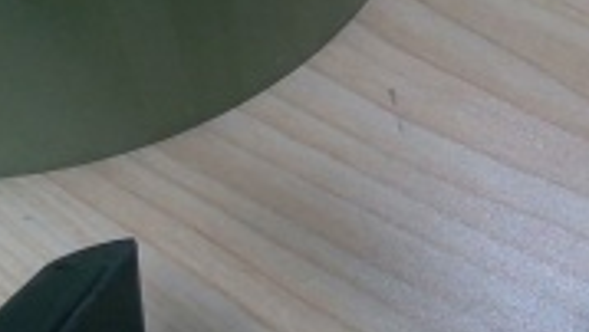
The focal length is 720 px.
From where this photo was taken, how far away is the spot at pixel <399, 106>? Use centimeters. No need to be exact. Write numbers in words. -> Thirteen centimetres
Next, the distance between the spot at pixel <366, 182> and the spot at pixel <357, 24>. Use centimeters. No need to be exact. Write numbers in words. -> Four centimetres
Is the spot at pixel <574, 21> less than 19 centimetres away from where the picture was taken? (yes/no) -> Yes
Depth to the spot at pixel <518, 212>, please. Use centimeters. No need to be exact. Write numbers in words. -> Twelve centimetres
